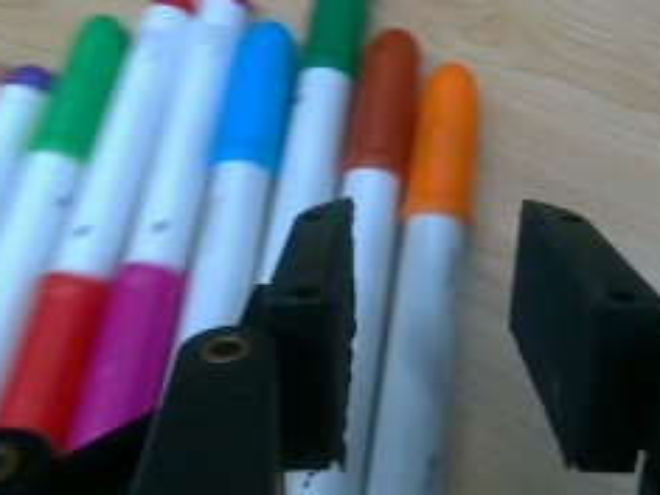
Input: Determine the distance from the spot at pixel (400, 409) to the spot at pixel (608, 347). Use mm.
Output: It's about 64mm.
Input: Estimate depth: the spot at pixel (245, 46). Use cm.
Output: Looks like 16.7cm.
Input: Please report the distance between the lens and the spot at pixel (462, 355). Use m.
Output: It's 0.145m away.
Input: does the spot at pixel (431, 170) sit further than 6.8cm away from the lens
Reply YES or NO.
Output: YES
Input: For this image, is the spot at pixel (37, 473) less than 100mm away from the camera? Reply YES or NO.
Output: YES
